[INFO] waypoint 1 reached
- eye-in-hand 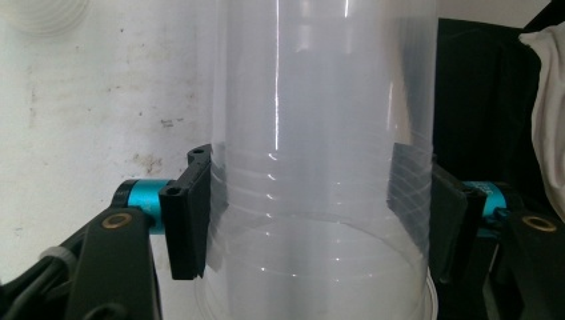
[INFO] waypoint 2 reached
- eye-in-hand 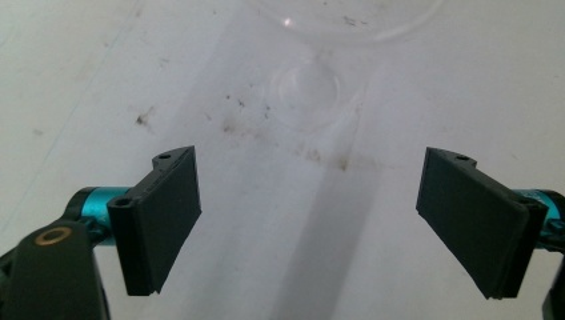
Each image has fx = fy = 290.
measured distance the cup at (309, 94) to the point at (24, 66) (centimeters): 17
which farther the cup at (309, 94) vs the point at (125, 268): cup at (309, 94)
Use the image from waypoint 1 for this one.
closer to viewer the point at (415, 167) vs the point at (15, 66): point at (415, 167)
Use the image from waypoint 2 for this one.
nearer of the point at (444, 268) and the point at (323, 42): point at (444, 268)
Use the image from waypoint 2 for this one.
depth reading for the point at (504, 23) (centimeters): 20
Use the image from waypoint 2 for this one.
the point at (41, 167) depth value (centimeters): 16
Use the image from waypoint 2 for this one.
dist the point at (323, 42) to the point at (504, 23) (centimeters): 13
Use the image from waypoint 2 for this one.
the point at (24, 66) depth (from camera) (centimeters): 17
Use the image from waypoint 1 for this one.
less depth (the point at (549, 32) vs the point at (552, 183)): point at (552, 183)
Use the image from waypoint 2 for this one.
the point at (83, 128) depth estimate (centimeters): 16
